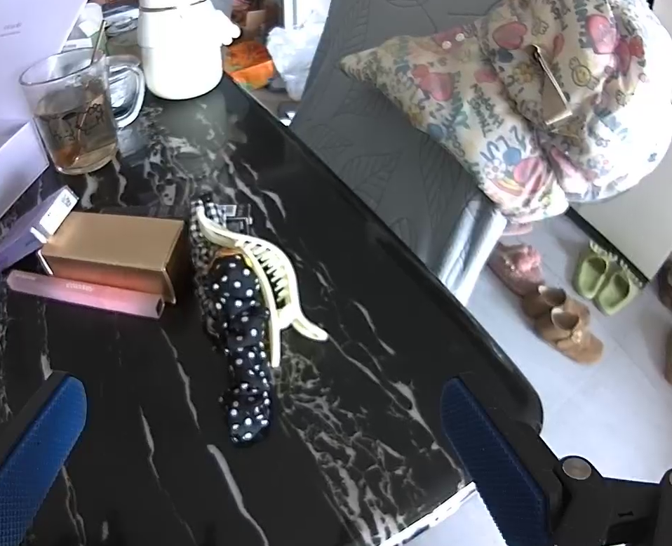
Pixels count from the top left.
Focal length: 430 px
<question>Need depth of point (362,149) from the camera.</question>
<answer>22 inches</answer>
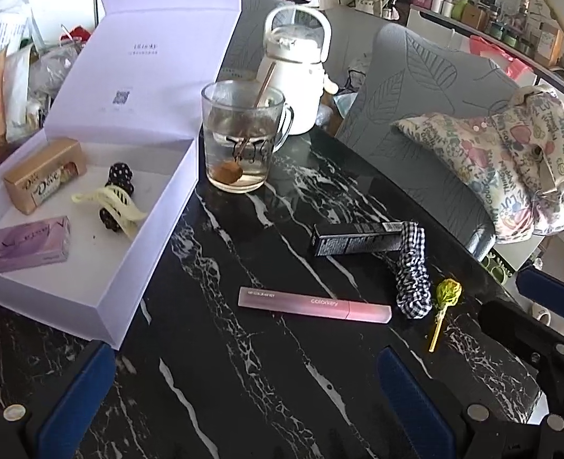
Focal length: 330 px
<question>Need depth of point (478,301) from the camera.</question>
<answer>12 inches</answer>
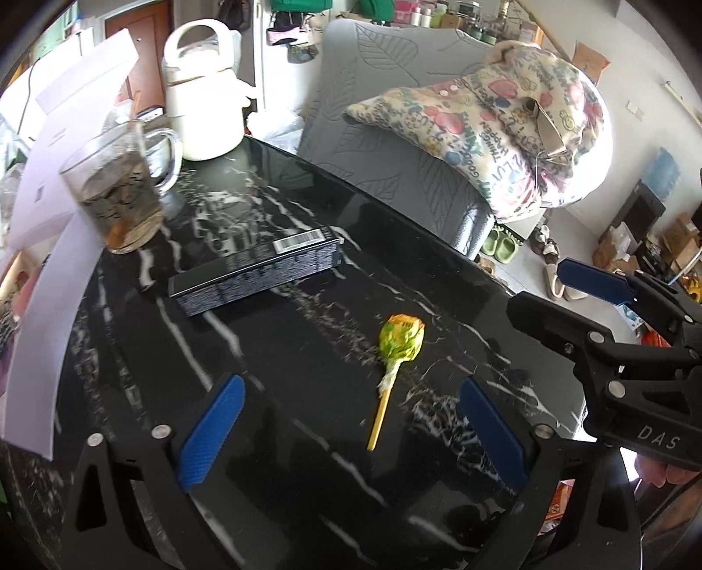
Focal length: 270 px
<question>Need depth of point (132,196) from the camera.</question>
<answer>6 inches</answer>
